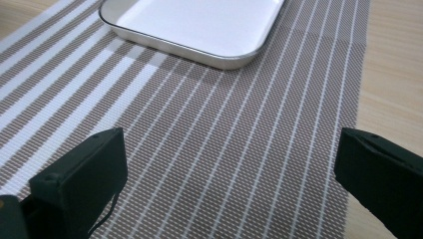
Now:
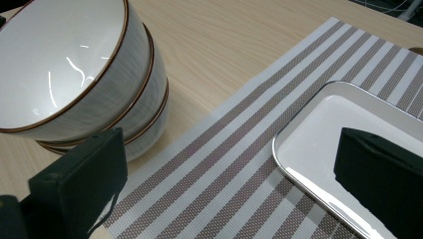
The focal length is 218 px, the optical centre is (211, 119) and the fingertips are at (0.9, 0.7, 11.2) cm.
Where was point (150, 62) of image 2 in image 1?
out of view
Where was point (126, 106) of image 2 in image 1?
out of view
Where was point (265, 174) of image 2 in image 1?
[105, 44]
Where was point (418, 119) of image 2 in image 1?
out of view
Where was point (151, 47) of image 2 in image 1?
out of view
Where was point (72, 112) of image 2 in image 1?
out of view
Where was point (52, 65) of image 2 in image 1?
out of view
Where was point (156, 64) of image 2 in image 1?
out of view
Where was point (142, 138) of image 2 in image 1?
out of view
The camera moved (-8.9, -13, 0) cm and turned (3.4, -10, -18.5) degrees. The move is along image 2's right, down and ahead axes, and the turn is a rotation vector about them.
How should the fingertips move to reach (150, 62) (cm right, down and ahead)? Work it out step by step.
Same point in image 1: out of view, so can't triangulate
Depth by eye ≈ 14.8 cm
Right of the camera = (x - centre x) * depth / focal length = (150 - 211) * 14.8 / 218 = -4.1 cm
Down from the camera = (y - centre y) * depth / focal length = (62 - 119) * 14.8 / 218 = -3.9 cm
Offset = (right, down, depth) - fingertips = (-4.1, -3.9, 14.8) - (0.9, 0.7, 11.2) = (-5.0, -4.6, 3.6) cm
Would closing now pinch that exact spot? no
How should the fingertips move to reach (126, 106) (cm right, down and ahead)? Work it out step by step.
Same point in image 1: out of view, so can't triangulate
Depth by eye ≈ 13.8 cm
Right of the camera = (x - centre x) * depth / focal length = (126 - 211) * 13.8 / 218 = -5.4 cm
Down from the camera = (y - centre y) * depth / focal length = (106 - 119) * 13.8 / 218 = -0.8 cm
Offset = (right, down, depth) - fingertips = (-5.4, -0.8, 13.8) - (0.9, 0.7, 11.2) = (-6.3, -1.5, 2.6) cm
Would closing now pinch that exact spot? no
